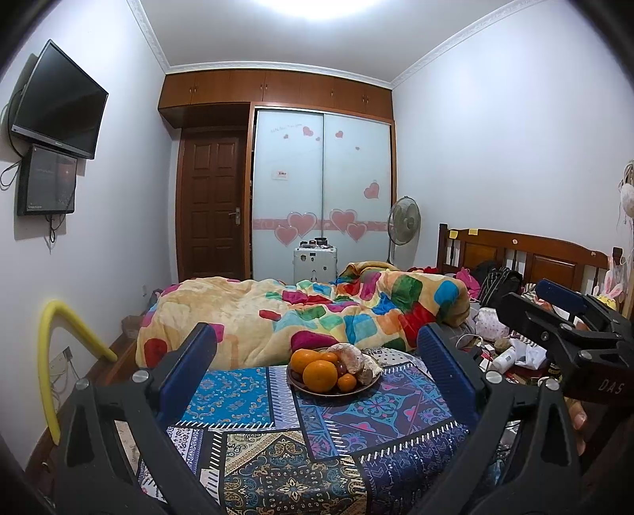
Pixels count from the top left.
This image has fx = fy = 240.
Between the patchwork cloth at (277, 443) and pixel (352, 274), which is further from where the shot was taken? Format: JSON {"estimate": "pixel (352, 274)"}
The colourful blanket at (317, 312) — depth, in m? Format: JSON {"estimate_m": 0.925}
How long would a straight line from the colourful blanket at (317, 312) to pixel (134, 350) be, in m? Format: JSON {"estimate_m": 0.711}
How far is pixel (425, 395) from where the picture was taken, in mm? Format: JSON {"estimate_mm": 374}
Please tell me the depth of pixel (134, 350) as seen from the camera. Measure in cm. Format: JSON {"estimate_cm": 62.1}
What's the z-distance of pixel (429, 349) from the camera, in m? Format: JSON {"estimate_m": 0.103}
